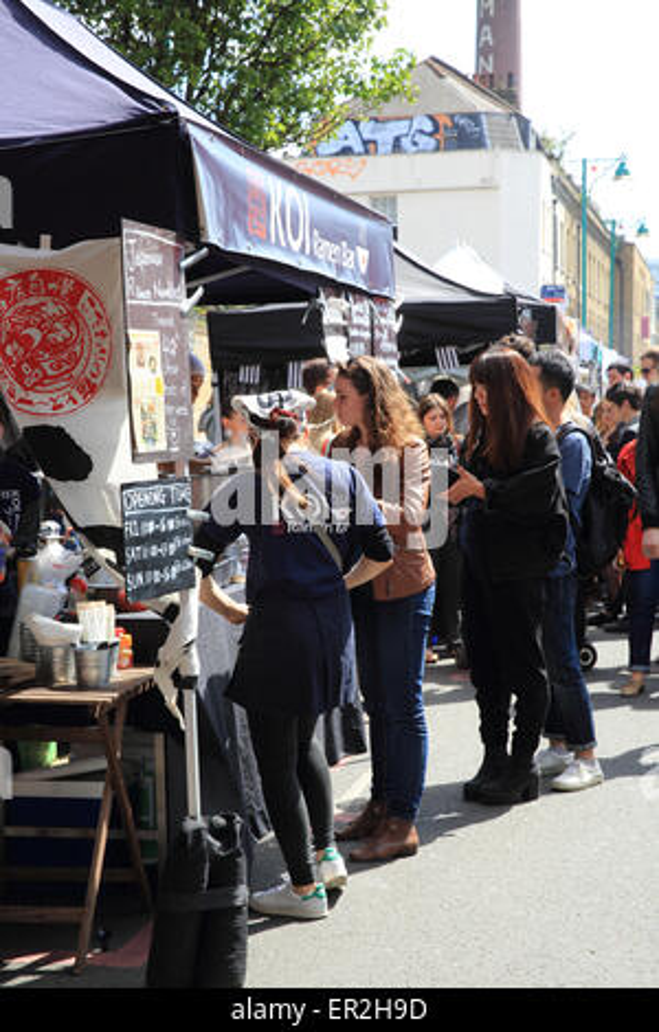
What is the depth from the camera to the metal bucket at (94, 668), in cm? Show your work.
Edges: (96, 642), (96, 689)
Actual size across the view ≈ 15.4 cm
Apparent size = 689 - 642 = 47 px
Focal length ≈ 1240 px
Distance from the camera = focal length * actual size / apparent size = 1240 * 15.4 / 47 = 406.3 cm
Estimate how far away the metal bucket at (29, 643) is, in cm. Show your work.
Edges: (25, 623), (24, 661)
Actual size across the view ≈ 13.5 cm
Apparent size = sqrt((25 - 24)^2 + (661 - 623)^2) = 38 px
Distance from the camera = focal length * actual size / apparent size = 1240 * 13.5 / 38 = 440.5 cm
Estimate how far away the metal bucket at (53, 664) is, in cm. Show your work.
Edges: (55, 646), (55, 687)
Actual size across the view ≈ 13.7 cm
Apparent size = 687 - 646 = 41 px
Distance from the camera = focal length * actual size / apparent size = 1240 * 13.7 / 41 = 414.3 cm
